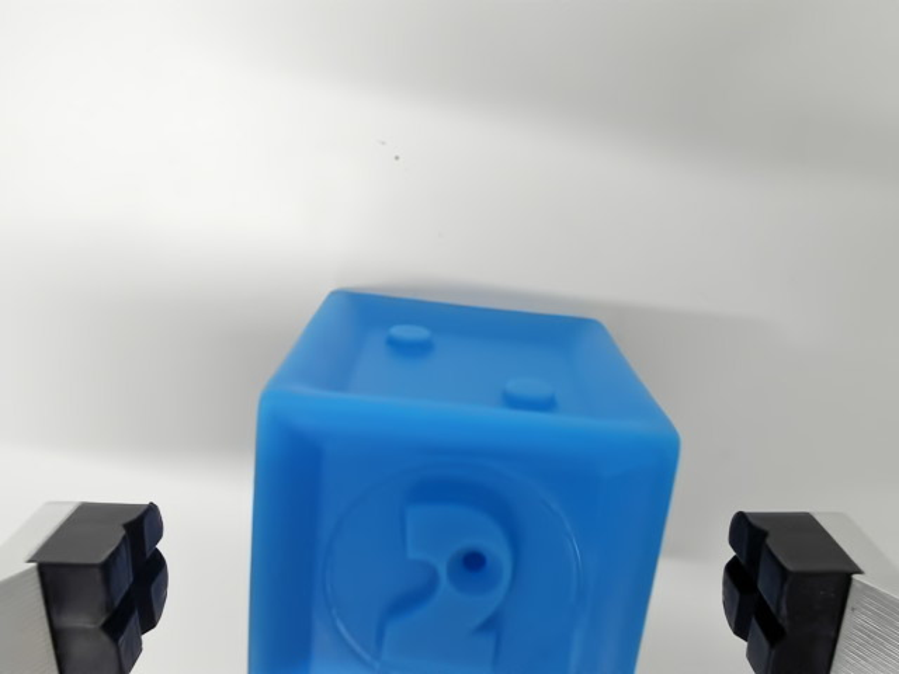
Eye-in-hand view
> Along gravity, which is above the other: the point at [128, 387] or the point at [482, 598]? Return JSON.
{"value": "point at [482, 598]"}
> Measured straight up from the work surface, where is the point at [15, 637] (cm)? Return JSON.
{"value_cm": 5.8}
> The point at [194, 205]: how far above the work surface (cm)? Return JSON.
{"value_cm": 0.0}
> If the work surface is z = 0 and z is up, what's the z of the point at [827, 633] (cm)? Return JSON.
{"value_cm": 5.1}
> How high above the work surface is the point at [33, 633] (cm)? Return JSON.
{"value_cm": 5.5}
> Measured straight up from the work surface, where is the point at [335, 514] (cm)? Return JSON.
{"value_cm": 5.0}
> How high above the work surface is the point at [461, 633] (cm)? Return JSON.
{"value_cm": 5.1}
